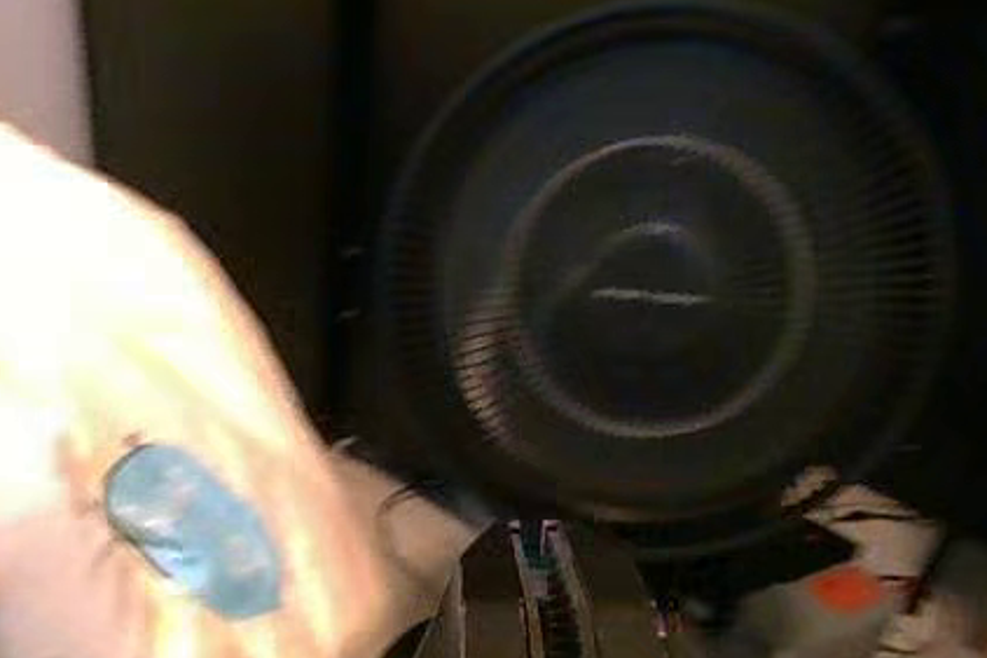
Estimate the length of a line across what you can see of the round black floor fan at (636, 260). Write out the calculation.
Actual size ≈ 35.2 cm
Edges: (396, 186), (939, 354)
Apparent size = √((939 − 396)² + (354 − 186)²) = 568 px
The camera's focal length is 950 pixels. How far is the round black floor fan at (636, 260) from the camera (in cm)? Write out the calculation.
Distance from the camera = focal length × actual size / apparent size = 950 × 35.2 / 568 = 58.9 cm
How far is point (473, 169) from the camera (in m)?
0.614
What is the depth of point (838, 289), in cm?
59.1
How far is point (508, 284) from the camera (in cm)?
62.8
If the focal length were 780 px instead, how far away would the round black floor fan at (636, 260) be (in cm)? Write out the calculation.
Distance from the camera = focal length × actual size / apparent size = 780 × 35.2 / 568 = 48.3 cm
